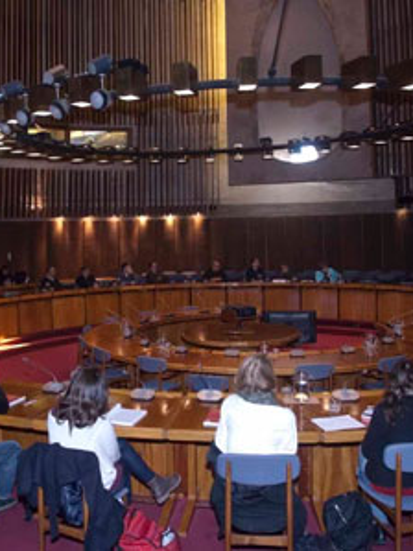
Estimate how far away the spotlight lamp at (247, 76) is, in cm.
668.8
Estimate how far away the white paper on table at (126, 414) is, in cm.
427.7
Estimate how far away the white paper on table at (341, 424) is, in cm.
406.6
